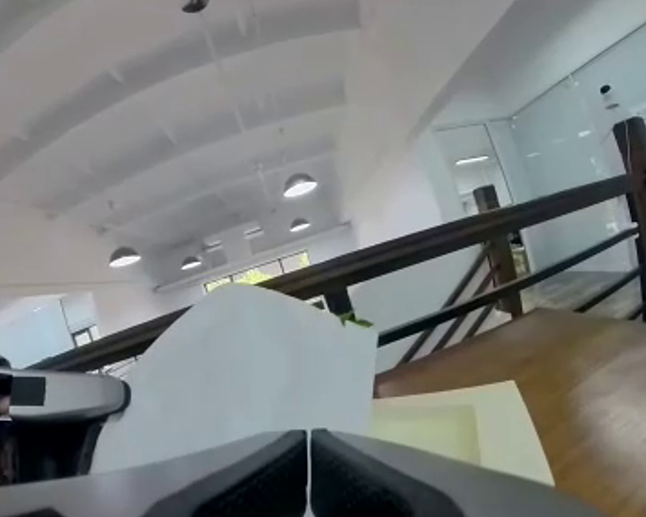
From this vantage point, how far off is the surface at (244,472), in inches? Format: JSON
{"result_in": 2.4}
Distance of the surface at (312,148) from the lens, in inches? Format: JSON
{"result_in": 202.2}
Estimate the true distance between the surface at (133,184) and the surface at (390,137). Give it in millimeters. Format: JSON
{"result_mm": 4054}
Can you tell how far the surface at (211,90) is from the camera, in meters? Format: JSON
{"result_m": 3.171}
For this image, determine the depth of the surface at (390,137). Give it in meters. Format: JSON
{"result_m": 3.430}
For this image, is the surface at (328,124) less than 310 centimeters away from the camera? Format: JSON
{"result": false}
